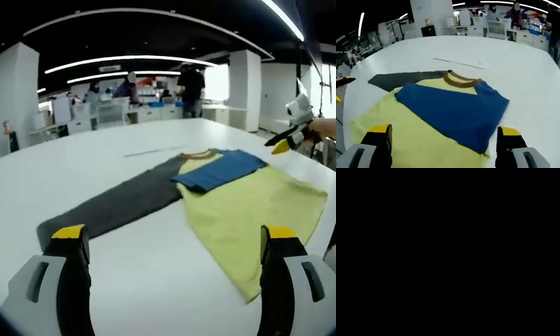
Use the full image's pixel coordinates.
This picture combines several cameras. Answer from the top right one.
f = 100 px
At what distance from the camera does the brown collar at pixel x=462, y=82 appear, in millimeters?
It's roughly 304 millimeters from the lens.

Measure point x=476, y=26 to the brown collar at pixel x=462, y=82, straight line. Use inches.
84.8 inches

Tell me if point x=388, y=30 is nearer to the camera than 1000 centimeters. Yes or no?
yes

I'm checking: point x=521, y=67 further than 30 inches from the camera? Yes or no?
no

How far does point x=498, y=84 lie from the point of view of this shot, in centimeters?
27.8 centimeters from the camera.

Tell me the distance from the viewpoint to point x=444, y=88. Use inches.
It's about 11.5 inches away.

